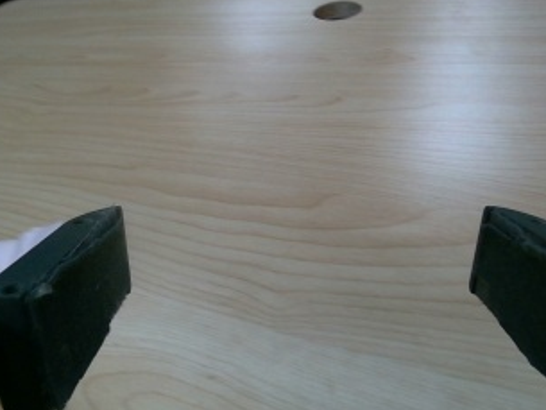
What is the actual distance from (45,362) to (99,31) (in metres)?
0.487

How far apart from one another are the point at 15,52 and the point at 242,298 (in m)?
0.454

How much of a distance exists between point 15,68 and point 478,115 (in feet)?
1.486

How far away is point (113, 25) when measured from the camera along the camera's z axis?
0.461 metres

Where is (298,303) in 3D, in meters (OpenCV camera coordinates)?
(0.011, 0.044, 0.174)

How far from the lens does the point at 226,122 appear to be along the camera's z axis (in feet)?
0.927

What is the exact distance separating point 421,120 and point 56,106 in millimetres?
303

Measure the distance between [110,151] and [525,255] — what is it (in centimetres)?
26.8

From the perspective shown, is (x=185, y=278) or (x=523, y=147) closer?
(x=185, y=278)

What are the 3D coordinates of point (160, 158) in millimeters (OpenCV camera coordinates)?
(-77, -32, 263)

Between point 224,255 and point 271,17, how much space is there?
1.014ft

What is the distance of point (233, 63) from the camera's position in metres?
0.346

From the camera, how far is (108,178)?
10.13 inches

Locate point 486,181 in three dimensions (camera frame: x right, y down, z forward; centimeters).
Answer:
(11.3, -1.2, 20.7)

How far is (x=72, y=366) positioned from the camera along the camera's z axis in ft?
0.226

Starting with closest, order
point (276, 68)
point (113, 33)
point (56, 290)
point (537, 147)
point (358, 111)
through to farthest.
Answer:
point (56, 290)
point (537, 147)
point (358, 111)
point (276, 68)
point (113, 33)

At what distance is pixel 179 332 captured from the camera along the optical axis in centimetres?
17.3

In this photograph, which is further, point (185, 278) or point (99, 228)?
point (185, 278)

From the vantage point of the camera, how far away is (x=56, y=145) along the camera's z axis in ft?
0.967

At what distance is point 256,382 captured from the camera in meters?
0.153

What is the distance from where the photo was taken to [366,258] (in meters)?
0.185

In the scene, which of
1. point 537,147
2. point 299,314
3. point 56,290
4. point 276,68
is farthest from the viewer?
point 276,68
